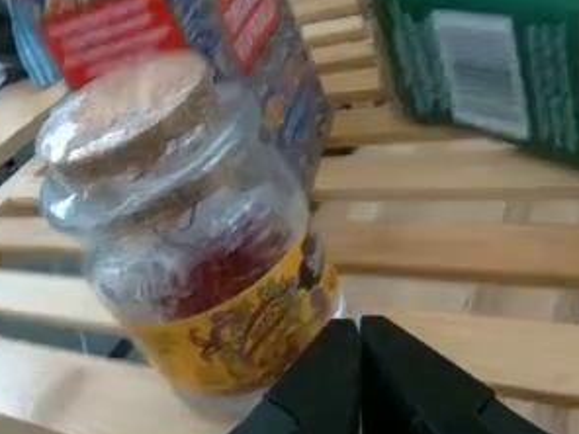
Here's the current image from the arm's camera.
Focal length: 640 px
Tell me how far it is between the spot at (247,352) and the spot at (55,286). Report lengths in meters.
0.104 m

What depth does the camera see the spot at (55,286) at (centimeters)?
19.2 cm

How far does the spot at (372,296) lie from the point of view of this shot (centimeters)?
14.0 cm

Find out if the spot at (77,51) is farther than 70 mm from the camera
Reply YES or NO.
YES

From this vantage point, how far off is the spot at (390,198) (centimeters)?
16.3 cm

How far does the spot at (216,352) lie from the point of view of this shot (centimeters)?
10.9 cm

